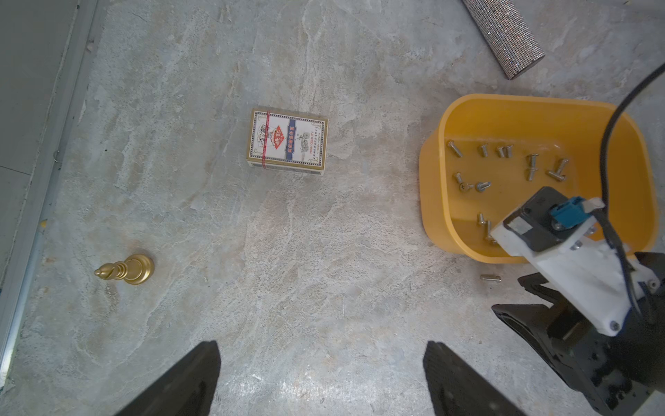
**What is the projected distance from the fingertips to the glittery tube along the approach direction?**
300 mm along the approach axis.

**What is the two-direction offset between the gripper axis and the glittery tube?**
Approximately 232 mm to the right and 151 mm up.

